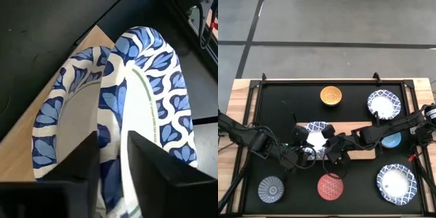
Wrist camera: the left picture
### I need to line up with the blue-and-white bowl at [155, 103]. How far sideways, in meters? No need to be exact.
0.04 to the right

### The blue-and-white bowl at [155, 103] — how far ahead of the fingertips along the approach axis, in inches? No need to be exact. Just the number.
3

